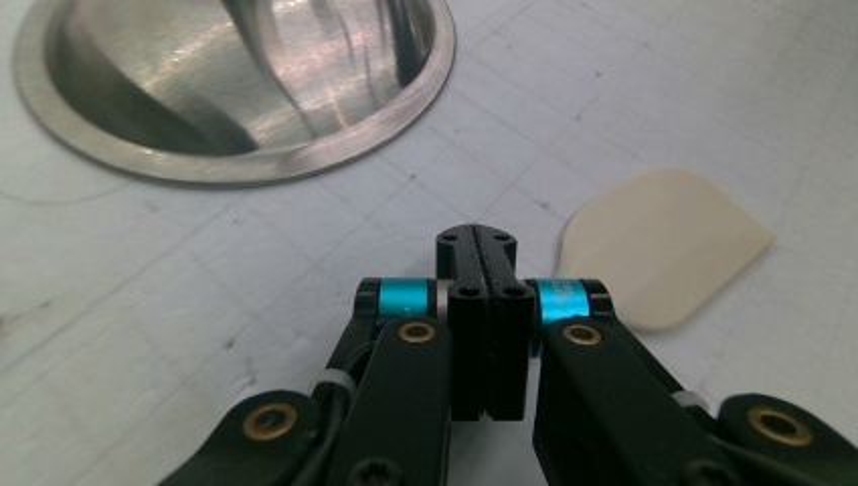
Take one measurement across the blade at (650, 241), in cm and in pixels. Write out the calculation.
Real size ≈ 4.3 cm
Endpoints: (595, 196), (714, 294)
Apparent size = √((714 − 595)² + (294 − 196)²) = 154 px
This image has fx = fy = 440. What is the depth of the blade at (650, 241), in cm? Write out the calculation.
Depth = focal length × real size / apparent size = 440 × 4.3 / 154 = 12.3 cm
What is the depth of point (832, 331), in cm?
12.0
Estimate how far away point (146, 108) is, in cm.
13.1
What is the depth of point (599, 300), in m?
0.079
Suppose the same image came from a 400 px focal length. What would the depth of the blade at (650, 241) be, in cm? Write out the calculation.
Depth = focal length × real size / apparent size = 400 × 4.3 / 154 = 11.2 cm
